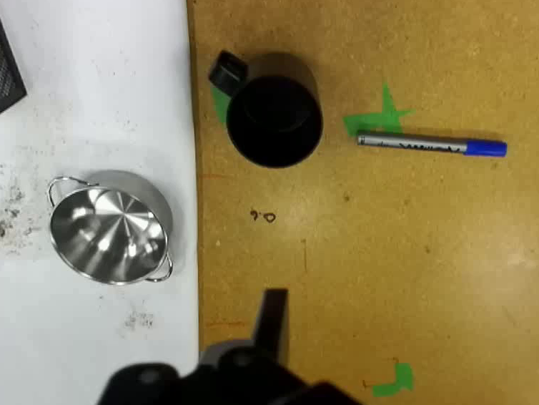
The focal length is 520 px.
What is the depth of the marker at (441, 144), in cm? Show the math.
Physical size ~ 16.8 cm
Edges: (356, 138), (506, 150)
Apparent size = sqrt((506 - 356)**2 + (150 - 138)**2) = 150 px
Depth = focal length * physical size / apparent size = 520 * 16.8 / 150 = 58.2 cm
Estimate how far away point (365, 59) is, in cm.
53.4
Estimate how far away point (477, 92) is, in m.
0.559
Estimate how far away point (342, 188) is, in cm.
61.5
